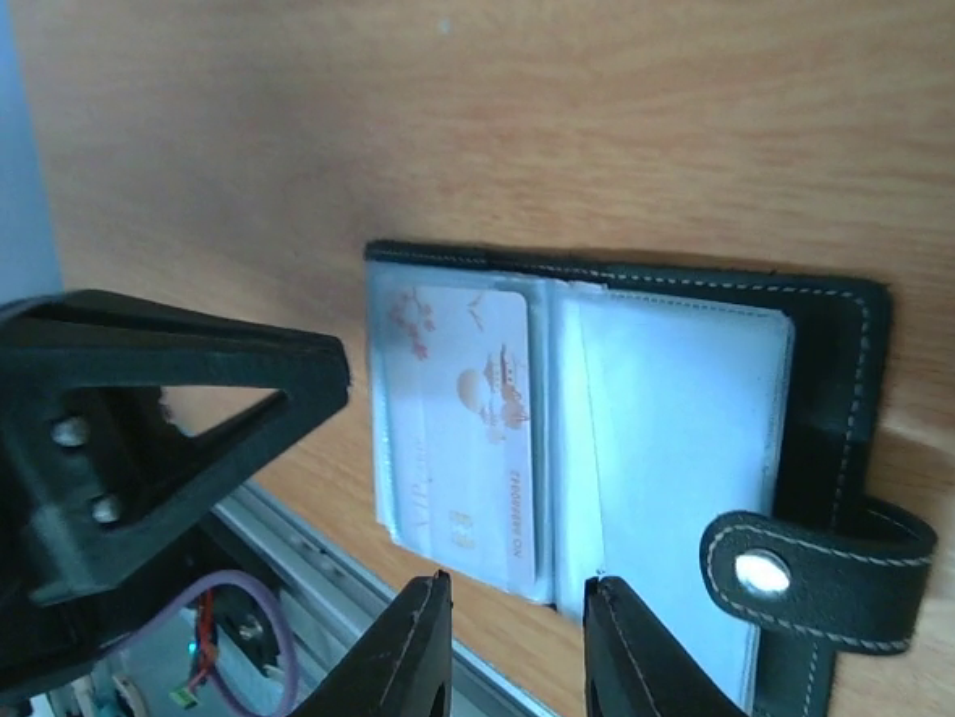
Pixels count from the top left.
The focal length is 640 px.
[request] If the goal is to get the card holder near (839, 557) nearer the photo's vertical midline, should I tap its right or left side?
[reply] right
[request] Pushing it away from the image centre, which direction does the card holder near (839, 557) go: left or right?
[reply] right
